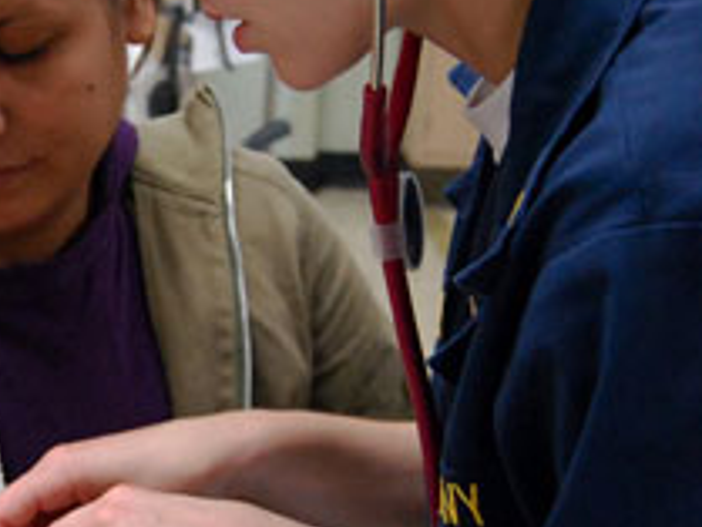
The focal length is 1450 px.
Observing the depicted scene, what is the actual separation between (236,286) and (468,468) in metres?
0.67

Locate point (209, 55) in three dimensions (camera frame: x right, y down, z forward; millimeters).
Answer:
(-409, -598, 4183)

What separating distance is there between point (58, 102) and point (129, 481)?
36 centimetres

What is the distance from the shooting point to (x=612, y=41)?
737 mm

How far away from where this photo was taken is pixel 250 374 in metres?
1.45

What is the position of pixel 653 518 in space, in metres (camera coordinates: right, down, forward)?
(0.13, 0.11, 0.64)

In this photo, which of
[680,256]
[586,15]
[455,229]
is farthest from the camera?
[455,229]

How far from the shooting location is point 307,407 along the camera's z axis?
60.1 inches

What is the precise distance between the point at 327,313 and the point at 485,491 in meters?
0.73

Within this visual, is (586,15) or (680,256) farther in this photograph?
(586,15)

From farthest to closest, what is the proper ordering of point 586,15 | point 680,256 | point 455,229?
point 455,229 → point 586,15 → point 680,256

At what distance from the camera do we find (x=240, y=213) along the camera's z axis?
1481 mm

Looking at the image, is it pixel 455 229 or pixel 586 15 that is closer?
pixel 586 15

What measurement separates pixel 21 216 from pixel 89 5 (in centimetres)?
21

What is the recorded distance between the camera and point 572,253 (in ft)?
2.17

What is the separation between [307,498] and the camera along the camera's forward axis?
1242mm

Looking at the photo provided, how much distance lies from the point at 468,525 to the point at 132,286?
705 mm

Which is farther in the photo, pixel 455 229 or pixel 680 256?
pixel 455 229

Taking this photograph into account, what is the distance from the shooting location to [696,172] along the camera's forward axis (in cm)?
64

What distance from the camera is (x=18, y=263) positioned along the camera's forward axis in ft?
4.62

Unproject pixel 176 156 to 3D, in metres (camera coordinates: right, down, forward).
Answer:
(-0.18, -0.11, 1.50)

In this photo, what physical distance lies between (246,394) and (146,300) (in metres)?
0.14

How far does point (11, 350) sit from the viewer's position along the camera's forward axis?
4.61 ft
